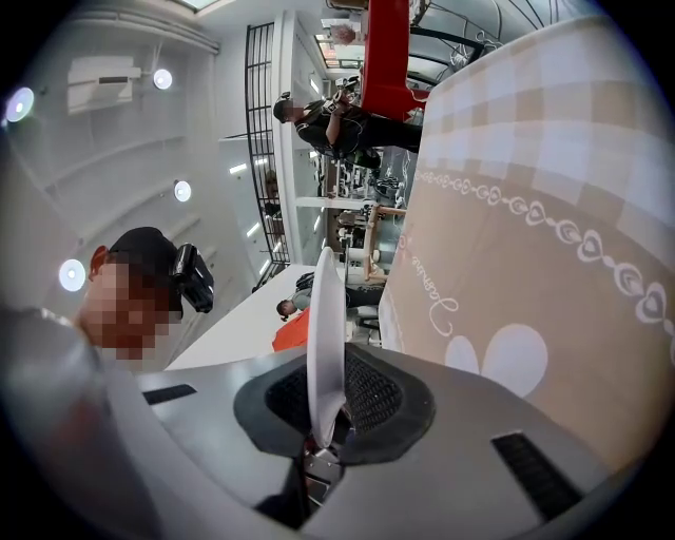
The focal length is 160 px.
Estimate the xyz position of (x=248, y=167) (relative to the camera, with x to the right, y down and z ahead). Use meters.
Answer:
(-4.016, -4.385, 5.894)

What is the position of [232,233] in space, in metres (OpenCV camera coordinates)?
(-4.346, -1.334, 5.789)

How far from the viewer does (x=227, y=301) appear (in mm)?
6898

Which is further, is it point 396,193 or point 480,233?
point 396,193

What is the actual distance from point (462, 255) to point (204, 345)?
344.0 cm

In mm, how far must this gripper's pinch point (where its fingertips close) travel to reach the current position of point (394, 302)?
334

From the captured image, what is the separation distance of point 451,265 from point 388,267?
2.678 meters

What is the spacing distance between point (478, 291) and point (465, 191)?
4.72 inches

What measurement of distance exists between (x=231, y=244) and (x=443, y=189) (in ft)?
24.892

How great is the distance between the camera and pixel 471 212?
0.490ft

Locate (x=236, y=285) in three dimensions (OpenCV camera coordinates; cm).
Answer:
(-533.2, 98.7, 751.8)

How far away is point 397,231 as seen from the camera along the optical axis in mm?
2396

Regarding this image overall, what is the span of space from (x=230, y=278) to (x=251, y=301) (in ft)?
17.903

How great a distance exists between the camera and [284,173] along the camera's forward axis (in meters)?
3.927

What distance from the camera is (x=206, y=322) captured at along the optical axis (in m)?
5.560

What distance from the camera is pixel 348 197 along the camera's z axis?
4.443 m

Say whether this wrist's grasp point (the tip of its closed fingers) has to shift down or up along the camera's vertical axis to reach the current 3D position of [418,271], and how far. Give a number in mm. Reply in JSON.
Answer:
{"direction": "up", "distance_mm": 43}

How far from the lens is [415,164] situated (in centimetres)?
170.1

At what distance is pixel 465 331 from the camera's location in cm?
14.8

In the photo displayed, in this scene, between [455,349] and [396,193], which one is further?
[396,193]

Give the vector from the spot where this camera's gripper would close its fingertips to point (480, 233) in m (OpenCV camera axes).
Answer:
(0.158, -0.088, 0.031)

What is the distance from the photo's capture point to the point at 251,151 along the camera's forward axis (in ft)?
12.022

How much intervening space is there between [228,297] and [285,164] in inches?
263.37

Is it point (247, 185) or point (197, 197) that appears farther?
point (247, 185)

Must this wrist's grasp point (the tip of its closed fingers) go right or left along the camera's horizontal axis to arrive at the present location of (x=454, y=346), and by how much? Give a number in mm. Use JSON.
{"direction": "right", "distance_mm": 149}

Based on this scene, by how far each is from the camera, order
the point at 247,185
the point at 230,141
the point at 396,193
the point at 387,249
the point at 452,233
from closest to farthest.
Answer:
the point at 452,233 → the point at 396,193 → the point at 387,249 → the point at 230,141 → the point at 247,185

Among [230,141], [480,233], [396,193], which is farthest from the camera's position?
[230,141]
